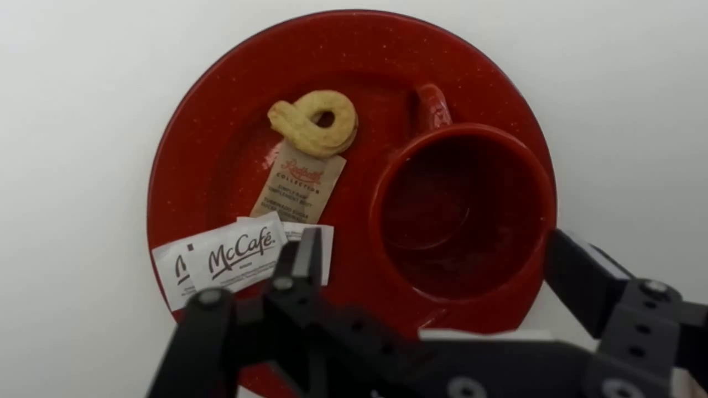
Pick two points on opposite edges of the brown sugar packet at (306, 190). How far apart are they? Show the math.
True size ≈ 4.0 cm
Edges: (269, 174), (327, 200)
Apparent size = √((327 - 269)² + (200 - 174)²) = 64 px
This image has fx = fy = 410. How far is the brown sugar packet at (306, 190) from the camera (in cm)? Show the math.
Depth = focal length × true size / apparent size = 410 × 4.0 / 64 = 25.6 cm
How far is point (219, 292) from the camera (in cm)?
10.6
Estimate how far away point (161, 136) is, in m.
0.234
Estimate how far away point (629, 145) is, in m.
0.282
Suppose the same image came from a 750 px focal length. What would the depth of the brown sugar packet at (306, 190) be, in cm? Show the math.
Depth = focal length × true size / apparent size = 750 × 4.0 / 64 = 46.9 cm
